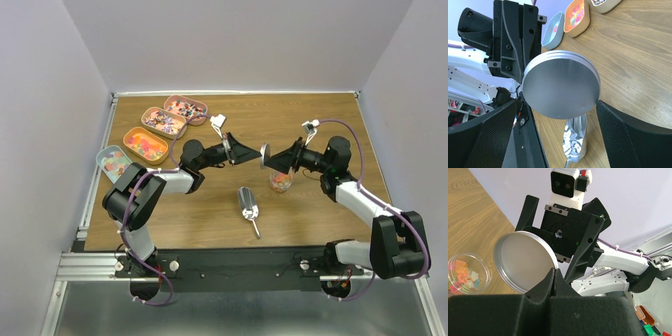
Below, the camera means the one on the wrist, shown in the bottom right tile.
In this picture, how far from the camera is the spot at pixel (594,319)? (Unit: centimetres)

3.1 centimetres

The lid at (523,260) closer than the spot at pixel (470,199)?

yes

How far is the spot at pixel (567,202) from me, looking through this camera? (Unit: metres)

0.241 metres

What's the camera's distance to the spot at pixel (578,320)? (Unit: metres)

0.031 metres

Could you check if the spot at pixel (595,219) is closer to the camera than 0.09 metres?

no

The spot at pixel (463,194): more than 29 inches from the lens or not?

no

